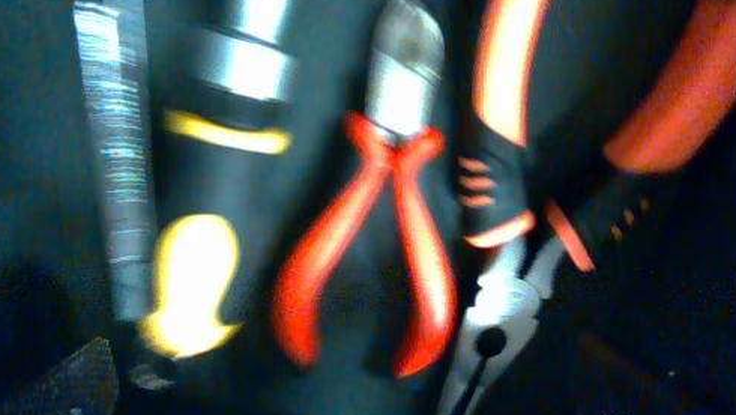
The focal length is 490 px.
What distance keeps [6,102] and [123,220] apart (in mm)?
45

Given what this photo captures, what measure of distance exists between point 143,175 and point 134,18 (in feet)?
0.129

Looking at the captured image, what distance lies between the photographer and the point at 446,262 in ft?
0.448

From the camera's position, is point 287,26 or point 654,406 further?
point 287,26

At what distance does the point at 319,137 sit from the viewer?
0.128 meters

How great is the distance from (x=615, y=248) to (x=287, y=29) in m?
0.099

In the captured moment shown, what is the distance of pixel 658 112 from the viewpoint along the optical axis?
11.6 centimetres

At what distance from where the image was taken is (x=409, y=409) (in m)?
0.168

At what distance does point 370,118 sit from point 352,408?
0.105 meters

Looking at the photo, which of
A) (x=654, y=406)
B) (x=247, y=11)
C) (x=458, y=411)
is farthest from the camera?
(x=458, y=411)

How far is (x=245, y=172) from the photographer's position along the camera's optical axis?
0.116 meters

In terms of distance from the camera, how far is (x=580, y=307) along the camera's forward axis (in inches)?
5.47

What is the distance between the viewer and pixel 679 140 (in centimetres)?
11.5

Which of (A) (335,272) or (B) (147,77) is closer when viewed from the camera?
(B) (147,77)

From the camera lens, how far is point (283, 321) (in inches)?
5.77

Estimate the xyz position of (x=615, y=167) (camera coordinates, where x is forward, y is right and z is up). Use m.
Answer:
(0.121, 0.060, 0.010)

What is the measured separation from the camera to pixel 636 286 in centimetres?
13.8

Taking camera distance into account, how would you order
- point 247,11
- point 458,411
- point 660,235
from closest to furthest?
point 247,11 → point 660,235 → point 458,411

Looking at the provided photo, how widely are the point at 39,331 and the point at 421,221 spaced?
124 millimetres

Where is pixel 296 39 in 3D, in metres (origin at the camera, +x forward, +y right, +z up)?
(0.118, -0.018, 0.041)

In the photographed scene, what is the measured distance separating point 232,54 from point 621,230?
0.103 meters

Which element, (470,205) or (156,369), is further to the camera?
(156,369)

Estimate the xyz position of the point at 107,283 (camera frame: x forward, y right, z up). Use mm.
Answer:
(151, -82, -24)
